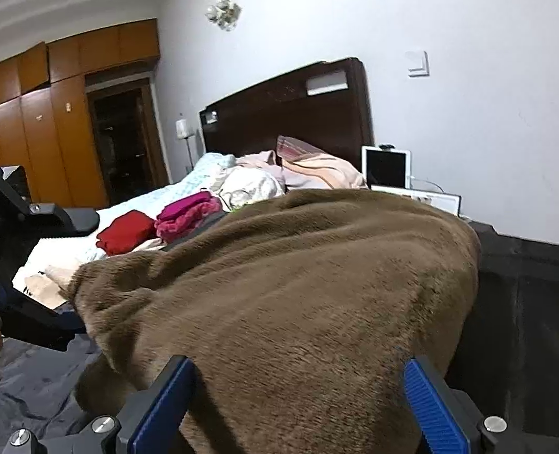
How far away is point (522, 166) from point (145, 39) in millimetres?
3825

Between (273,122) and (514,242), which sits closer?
(514,242)

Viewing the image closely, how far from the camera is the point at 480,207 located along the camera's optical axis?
3.063 feet

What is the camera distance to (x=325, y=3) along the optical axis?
1196 mm

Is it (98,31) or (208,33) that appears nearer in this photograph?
(208,33)

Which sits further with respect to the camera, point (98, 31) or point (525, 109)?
point (98, 31)

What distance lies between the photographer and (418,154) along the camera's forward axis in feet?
3.580

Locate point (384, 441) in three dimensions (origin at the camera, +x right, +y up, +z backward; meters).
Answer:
(0.035, -0.071, -0.087)

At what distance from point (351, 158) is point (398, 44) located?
52.8cm

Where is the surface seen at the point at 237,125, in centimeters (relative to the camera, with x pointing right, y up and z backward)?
(-28.8, 68.6, -210.2)

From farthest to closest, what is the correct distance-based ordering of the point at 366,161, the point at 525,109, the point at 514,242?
the point at 366,161 > the point at 525,109 > the point at 514,242

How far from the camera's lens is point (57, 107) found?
2.736m

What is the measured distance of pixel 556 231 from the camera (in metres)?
0.710

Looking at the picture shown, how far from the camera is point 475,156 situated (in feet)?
2.957

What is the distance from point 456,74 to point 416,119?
0.786ft

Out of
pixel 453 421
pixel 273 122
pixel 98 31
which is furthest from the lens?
pixel 98 31

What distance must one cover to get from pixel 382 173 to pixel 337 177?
189 millimetres

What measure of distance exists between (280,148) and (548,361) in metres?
1.540

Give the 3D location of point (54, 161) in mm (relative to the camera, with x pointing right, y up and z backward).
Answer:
(-2407, 789, -2815)

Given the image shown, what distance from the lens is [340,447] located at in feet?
0.271

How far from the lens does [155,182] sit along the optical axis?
3.960 meters

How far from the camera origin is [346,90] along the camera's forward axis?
48.91 inches

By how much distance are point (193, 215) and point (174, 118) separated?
8.509ft
